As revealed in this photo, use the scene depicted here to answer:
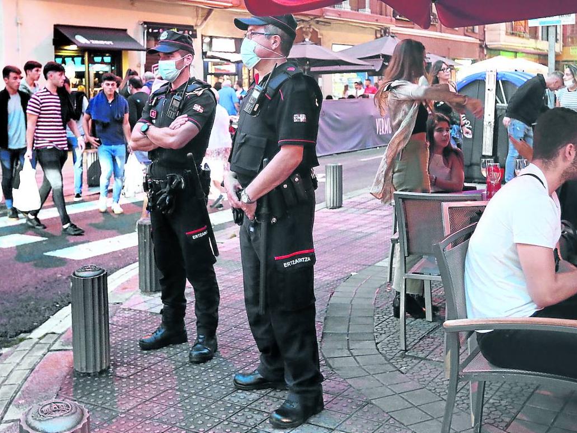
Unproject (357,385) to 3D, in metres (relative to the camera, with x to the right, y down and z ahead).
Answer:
(0.41, 1.00, 4.52)

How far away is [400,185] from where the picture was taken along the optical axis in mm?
5701

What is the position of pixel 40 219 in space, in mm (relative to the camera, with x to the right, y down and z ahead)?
(-3457, 35, 10640)

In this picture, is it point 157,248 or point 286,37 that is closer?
point 286,37

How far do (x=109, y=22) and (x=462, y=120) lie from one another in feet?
41.2

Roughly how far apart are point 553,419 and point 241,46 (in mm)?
2652

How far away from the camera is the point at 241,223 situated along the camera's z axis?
168 inches

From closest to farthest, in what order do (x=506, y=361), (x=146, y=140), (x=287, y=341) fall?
(x=506, y=361)
(x=287, y=341)
(x=146, y=140)

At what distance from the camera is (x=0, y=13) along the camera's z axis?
18.7 metres

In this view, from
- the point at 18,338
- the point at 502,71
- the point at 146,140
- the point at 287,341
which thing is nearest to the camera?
the point at 287,341

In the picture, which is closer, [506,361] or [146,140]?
[506,361]

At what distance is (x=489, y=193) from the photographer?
519 cm

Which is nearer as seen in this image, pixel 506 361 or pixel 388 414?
pixel 506 361

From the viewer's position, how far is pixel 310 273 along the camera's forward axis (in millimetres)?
4063

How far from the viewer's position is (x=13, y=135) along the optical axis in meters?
10.3

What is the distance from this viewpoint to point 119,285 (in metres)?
7.14

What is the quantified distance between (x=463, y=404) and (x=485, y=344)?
3.10 ft

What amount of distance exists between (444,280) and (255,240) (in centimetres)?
110

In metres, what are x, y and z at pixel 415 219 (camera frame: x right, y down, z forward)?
(0.83, 0.02, 5.00)

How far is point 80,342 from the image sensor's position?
473 cm

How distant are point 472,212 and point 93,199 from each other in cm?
900

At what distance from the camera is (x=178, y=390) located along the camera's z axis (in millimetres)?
4487

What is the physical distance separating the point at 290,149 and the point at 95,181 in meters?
10.3
